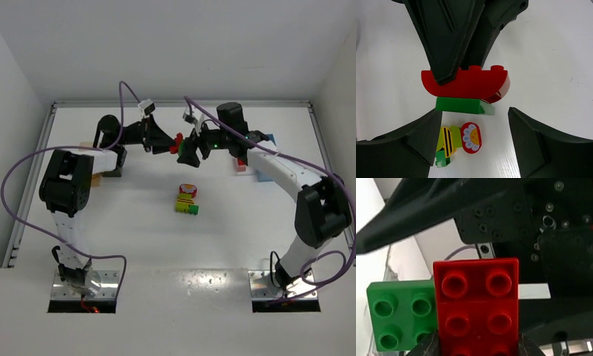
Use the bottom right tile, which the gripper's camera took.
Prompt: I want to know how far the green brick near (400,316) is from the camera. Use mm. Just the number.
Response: 151

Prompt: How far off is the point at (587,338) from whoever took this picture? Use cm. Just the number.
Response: 19.1

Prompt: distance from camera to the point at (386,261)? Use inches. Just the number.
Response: 27.9

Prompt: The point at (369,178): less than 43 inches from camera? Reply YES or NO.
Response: YES

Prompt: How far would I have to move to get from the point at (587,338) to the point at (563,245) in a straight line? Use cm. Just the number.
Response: 5.5

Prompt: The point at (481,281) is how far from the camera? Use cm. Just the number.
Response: 13.4

